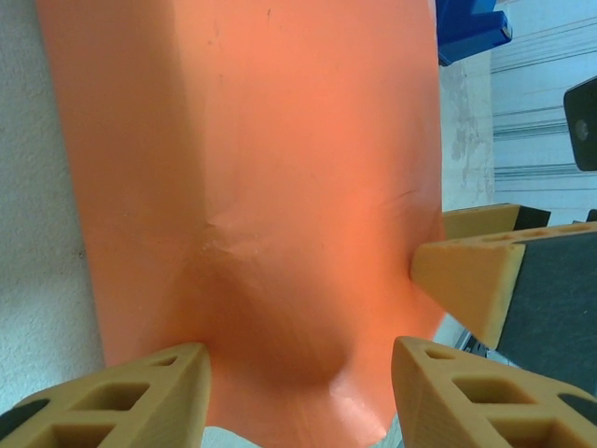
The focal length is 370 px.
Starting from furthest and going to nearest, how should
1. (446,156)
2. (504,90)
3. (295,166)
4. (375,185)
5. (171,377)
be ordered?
(504,90) → (446,156) → (375,185) → (295,166) → (171,377)

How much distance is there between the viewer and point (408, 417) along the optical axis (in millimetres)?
83

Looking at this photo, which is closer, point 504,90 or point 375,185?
point 375,185

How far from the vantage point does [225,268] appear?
8.1cm

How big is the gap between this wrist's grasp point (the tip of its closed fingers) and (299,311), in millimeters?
11

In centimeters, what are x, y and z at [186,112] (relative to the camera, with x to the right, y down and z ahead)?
(-2.2, -2.2, 7.5)

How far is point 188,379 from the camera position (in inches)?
3.08

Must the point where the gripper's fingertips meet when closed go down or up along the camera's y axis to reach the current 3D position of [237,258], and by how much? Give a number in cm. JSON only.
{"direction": "up", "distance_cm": 2.6}

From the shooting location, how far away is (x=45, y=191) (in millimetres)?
112

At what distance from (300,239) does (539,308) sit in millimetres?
79

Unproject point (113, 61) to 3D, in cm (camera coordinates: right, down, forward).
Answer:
(-4.1, -3.6, 8.2)

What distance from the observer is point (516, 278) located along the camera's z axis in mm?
112

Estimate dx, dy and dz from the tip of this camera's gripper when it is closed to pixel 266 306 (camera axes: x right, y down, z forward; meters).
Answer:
(-0.008, -0.014, -0.007)

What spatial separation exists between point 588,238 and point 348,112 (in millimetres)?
80

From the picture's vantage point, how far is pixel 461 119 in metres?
0.445

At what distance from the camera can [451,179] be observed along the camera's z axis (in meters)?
0.425

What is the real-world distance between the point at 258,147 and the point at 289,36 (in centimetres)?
3.2

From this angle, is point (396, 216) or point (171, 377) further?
point (396, 216)

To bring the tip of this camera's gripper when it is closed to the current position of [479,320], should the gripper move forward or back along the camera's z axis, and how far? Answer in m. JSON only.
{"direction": "forward", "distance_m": 0.024}

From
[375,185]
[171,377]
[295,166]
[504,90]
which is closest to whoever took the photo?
[171,377]

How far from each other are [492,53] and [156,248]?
70.4 cm

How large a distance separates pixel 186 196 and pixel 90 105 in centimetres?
3.9

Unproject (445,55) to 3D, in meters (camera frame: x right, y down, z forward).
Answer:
(0.147, -0.162, 0.353)

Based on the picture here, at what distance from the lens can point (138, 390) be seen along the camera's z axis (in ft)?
0.235

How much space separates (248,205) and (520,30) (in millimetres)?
692

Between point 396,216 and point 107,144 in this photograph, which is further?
point 396,216

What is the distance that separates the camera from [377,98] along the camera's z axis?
12.7cm
